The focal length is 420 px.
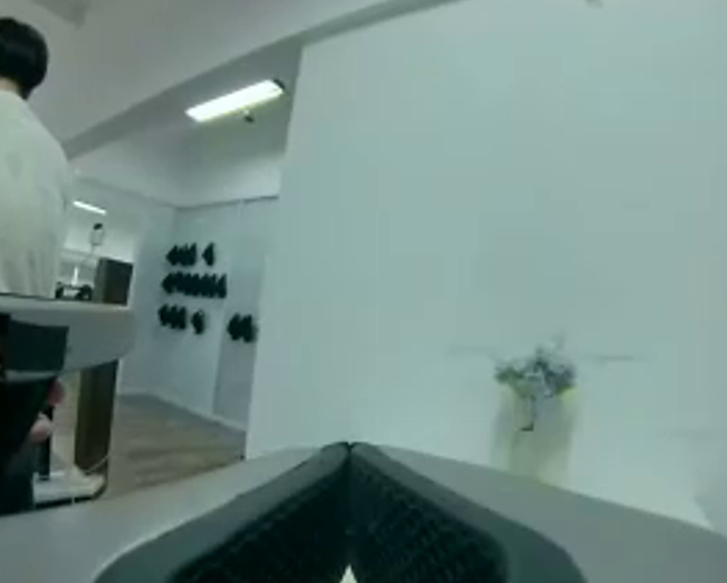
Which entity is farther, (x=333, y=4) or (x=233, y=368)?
(x=233, y=368)

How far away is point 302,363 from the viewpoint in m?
1.258

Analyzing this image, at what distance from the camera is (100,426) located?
2.044 m

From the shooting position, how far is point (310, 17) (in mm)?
1398

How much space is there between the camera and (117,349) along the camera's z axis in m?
0.177

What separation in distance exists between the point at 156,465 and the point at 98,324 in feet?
9.793

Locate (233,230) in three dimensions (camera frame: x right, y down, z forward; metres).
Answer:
(-1.383, -0.634, 4.280)

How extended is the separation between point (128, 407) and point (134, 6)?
3622 millimetres

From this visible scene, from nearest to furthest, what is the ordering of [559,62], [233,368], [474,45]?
1. [559,62]
2. [474,45]
3. [233,368]

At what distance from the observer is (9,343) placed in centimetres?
12.6

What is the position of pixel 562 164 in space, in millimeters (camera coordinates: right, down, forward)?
(493, -306, 942)

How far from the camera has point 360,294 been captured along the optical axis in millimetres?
1186

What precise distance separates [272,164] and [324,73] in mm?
2672

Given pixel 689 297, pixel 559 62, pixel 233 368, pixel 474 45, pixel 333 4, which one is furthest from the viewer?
pixel 233 368

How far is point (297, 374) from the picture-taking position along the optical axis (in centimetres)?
126.2

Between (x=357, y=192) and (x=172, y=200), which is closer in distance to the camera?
(x=357, y=192)

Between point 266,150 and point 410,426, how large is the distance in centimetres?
355.1

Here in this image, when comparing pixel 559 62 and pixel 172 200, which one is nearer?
pixel 559 62

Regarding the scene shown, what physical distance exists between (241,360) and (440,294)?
128.20 inches

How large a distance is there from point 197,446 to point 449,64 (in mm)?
3196

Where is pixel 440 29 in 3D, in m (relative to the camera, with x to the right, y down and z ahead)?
(0.253, -0.834, 1.167)

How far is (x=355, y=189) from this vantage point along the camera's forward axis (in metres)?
1.252

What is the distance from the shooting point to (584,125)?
36.24 inches
